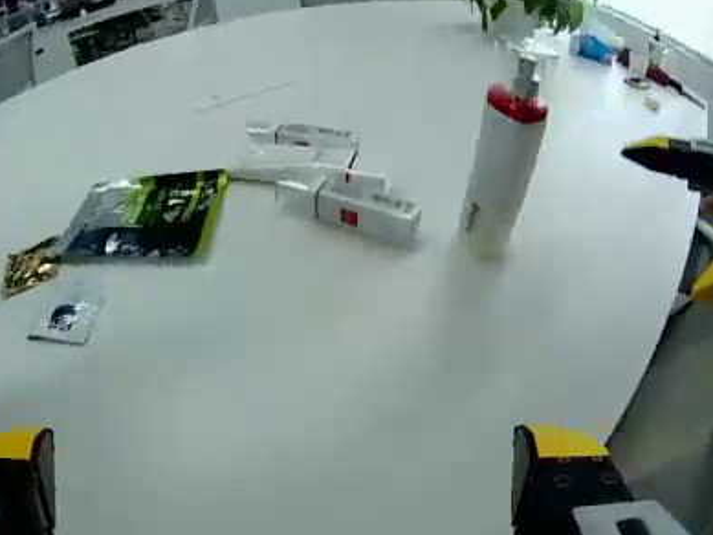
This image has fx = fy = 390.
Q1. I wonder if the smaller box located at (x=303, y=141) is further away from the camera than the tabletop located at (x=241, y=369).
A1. yes

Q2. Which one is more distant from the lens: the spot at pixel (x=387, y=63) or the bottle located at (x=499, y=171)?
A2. the spot at pixel (x=387, y=63)

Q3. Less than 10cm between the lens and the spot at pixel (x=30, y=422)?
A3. no

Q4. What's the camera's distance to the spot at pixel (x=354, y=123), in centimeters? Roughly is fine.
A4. about 46cm

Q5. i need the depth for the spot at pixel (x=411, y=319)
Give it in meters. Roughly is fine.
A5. about 0.27m

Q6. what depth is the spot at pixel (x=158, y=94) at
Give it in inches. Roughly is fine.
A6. about 21in

